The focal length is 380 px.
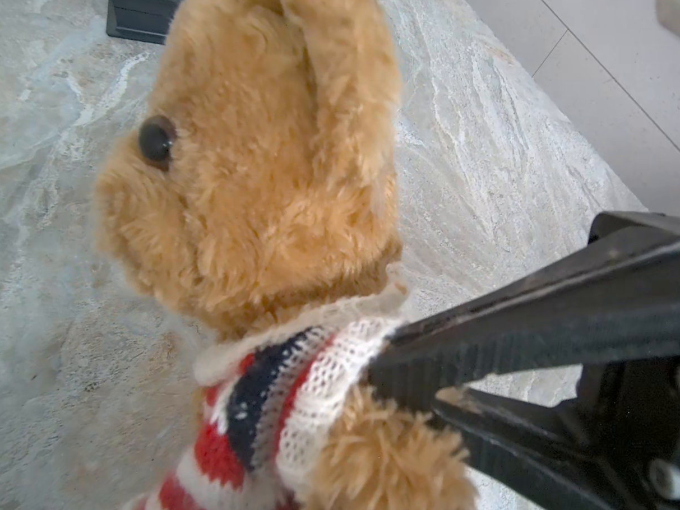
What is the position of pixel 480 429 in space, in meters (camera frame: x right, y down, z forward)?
(0.033, 0.039, 0.084)

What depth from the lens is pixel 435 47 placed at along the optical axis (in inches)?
19.25

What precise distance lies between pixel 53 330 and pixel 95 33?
24.5 cm

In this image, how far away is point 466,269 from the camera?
34.3 centimetres

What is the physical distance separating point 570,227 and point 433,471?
0.430m

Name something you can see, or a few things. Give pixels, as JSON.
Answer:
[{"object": "striped sweater", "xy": [222, 479]}]

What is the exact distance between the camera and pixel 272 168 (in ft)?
0.378

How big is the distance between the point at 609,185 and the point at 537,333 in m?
0.516

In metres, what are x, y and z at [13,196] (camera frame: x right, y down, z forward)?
(-0.211, -0.035, 0.276)

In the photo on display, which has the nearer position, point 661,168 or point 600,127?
point 661,168

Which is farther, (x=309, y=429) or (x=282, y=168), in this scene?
(x=282, y=168)

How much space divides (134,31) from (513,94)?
0.431 meters

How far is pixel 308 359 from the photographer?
8.7 centimetres

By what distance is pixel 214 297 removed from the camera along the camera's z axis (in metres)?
0.120

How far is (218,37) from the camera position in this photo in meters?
0.112

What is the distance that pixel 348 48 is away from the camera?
105mm

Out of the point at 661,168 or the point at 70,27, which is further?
the point at 661,168

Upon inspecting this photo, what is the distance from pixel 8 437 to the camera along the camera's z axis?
217 millimetres
